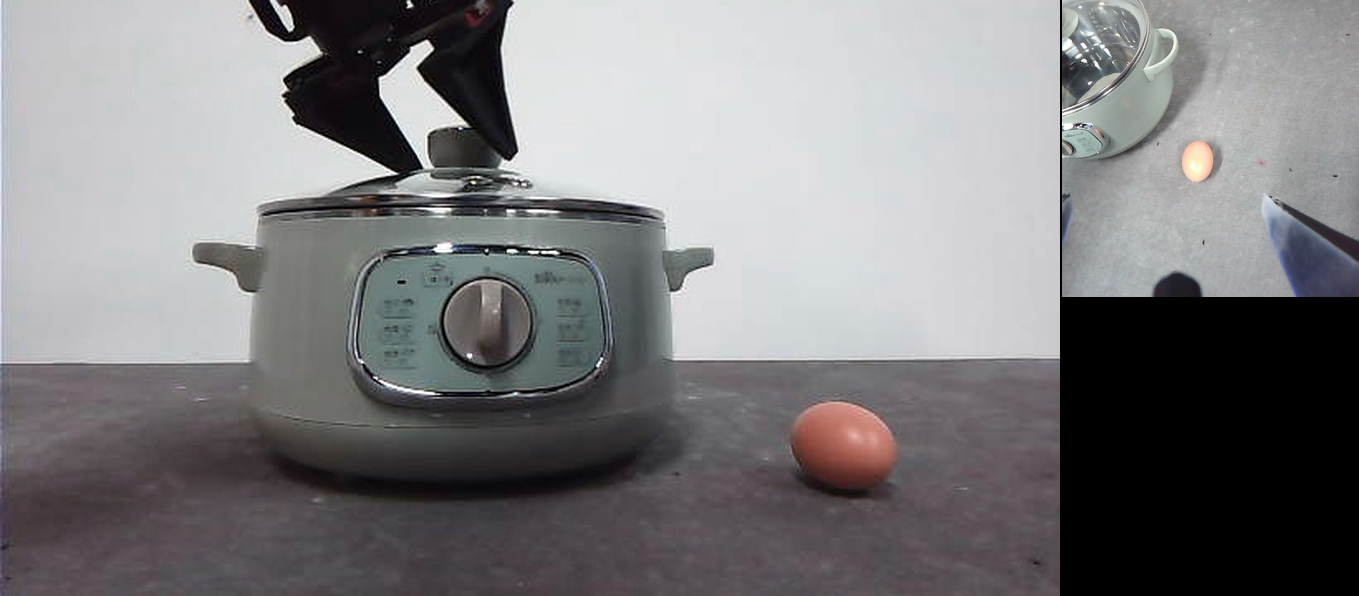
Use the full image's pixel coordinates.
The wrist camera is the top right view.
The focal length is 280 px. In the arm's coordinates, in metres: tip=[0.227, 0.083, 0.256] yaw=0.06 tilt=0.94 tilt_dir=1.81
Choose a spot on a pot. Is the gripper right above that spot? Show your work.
Pot: pixel (1083, 81)
Where the gripper would land: (1219, 271)
Offset right in the picture: about -0.204 m
Offset up in the picture: about 0.299 m
Picture right, in the arm's axes = (cos(yaw), sin(yaw)) = (cos(0.06), sin(0.06)) = (0.998, 0.060)
Picture up, in the arm's axes = (-sin(yaw), cos(yaw)) = (-0.060, 0.998)
Move = offset right * picture right + offset up * picture up = -0.204 * (0.998, 0.060) + 0.299 * (-0.060, 0.998) = (-0.222, 0.286) m
Target = tip + move = (0.227, 0.083) + (-0.222, 0.286) = (0.005, 0.369) m
Distance to move = sqrt((-0.222)^2 + 0.286^2) = 0.362 m
Lined up (within 0.02 m)? 0.362 >= 0.02, so no
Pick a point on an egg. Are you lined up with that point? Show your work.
Egg: pixel (1197, 161)
Where the gripper would land: (1219, 271)
Offset right in the picture: about -0.015 m
Offset up in the picture: about 0.129 m
Picture right, in the arm's axes = (cos(yaw), sin(yaw)) = (cos(0.06), sin(0.06)) = (0.998, 0.060)
Picture up, in the arm's axes = (-sin(yaw), cos(yaw)) = (-0.060, 0.998)
Move = offset right * picture right + offset up * picture up = -0.015 * (0.998, 0.060) + 0.129 * (-0.060, 0.998) = (-0.023, 0.128) m
Target = tip + move = (0.227, 0.083) + (-0.023, 0.128) = (0.204, 0.211) m
Distance to move = sqrt((-0.023)^2 + 0.128^2) = 0.130 m
Lined up (within 0.02 m)? 0.130 >= 0.02, so no
